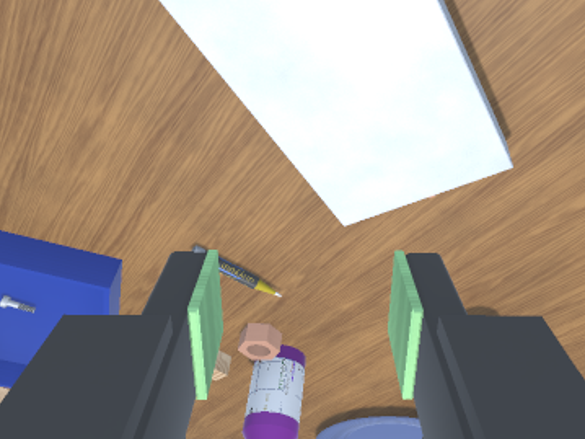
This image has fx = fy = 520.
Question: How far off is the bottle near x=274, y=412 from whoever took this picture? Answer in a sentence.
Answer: The bottle near x=274, y=412 lies at roughly 51.8 centimetres from the camera.

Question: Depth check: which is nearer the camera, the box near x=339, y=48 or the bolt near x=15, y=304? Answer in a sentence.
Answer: Between the bolt near x=15, y=304 and the box near x=339, y=48, the nearer to the camera turns out to be the box.

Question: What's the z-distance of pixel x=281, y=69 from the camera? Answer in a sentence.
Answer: Pixel x=281, y=69 is at a depth of 28.8 centimetres.

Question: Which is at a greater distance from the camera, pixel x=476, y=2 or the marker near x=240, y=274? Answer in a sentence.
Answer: Of pixel x=476, y=2 and the marker near x=240, y=274, the more remote from the camera is the marker near x=240, y=274.

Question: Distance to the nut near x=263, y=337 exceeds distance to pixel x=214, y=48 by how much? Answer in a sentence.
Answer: The difference in camera distance, the nut near x=263, y=337 minus pixel x=214, y=48, is 24.5 centimetres.

